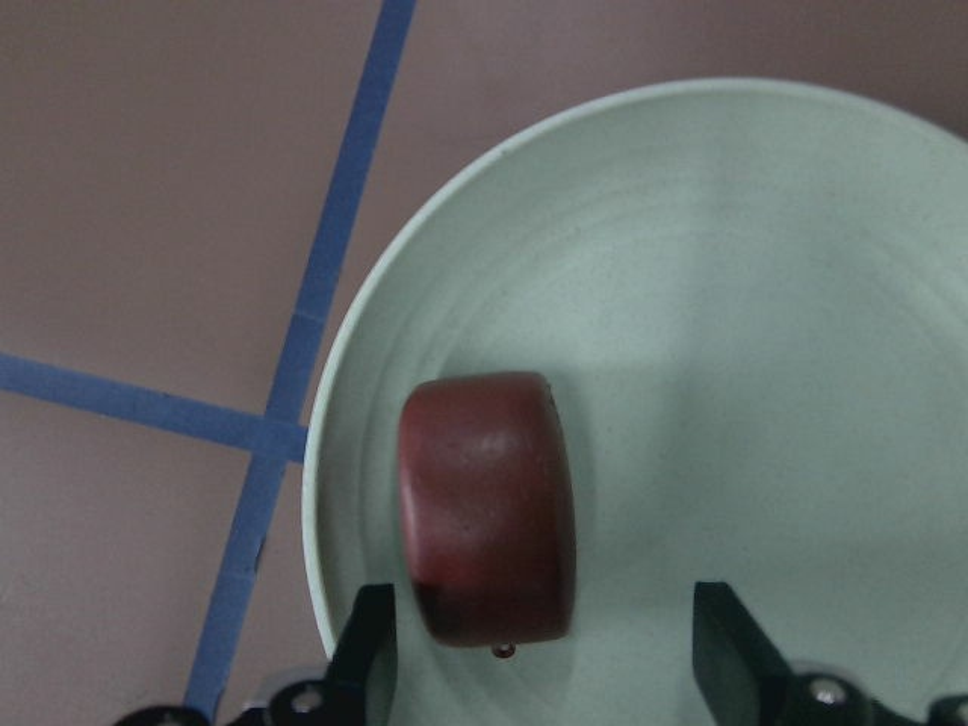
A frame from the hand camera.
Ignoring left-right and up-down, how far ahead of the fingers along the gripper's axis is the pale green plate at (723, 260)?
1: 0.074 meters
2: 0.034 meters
2
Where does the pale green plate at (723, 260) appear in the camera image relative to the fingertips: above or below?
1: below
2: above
2
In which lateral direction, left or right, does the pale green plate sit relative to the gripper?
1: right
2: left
1
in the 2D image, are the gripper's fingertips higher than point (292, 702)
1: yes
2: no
1
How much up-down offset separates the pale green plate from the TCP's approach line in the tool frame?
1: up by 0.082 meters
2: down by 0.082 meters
1
